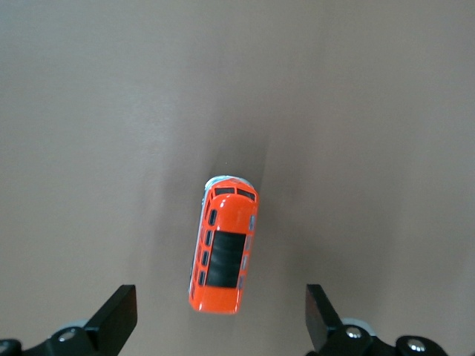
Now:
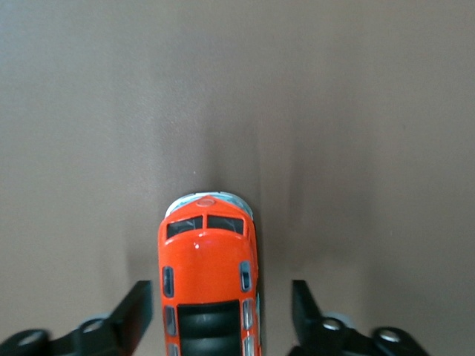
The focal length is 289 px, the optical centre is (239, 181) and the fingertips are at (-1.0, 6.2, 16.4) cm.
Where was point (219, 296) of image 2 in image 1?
[237, 230]
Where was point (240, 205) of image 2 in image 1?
[252, 187]
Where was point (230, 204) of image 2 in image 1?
[248, 185]
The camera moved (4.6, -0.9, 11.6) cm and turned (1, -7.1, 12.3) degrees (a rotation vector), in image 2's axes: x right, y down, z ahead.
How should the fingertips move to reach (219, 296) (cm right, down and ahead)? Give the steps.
In image 1: (237, 230)
Lens distortion: small
With the camera's turn undone = (237, 230) rotated by (-1, 7.1, -12.3) degrees = (284, 231)
Shift in x = 284 - 219 = 65 px
Pixels from centre = 284 - 239 = 45 px
Depth = (focal length * move right - pixels from centre * move ahead) / shift = (289 * 4.6 - 45 * 11.6) / 65 = (1329.4 - 522) / 65 = 807.4 / 65 = 12.4 cm
Right of the camera = (x - centre x) * depth / focal length = (219 - 239) * 12.4 / 289 = -0.9 cm
Down from the camera = (y - centre y) * depth / focal length = (296 - 181) * 12.4 / 289 = 4.9 cm
From the fingertips = (right, down, depth) - fingertips = (-0.9, 4.9, 12.4) - (-1.0, 6.2, 16.4) = (0.1, -1.3, -4.0) cm
Between the fingers? maybe
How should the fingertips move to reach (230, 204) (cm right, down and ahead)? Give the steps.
In image 1: (248, 185)
Lens distortion: small
With the camera's turn undone = (248, 185) rotated by (-1, 7.1, -12.3) degrees = (285, 184)
Shift in x = 285 - 230 = 55 px
Pixels from centre = 285 - 239 = 46 px
Depth = (focal length * move right - pixels from centre * move ahead) / shift = (289 * 4.6 - 46 * 11.6) / 55 = (1329.4 - 533.6) / 55 = 795.8 / 55 = 14.5 cm
Right of the camera = (x - centre x) * depth / focal length = (230 - 239) * 14.5 / 289 = -0.5 cm
Down from the camera = (y - centre y) * depth / focal length = (204 - 181) * 14.5 / 289 = 1.2 cm
From the fingertips = (right, down, depth) - fingertips = (-0.5, 1.2, 14.5) - (-1.0, 6.2, 16.4) = (0.5, -5.0, -1.9) cm
Between the fingers? no
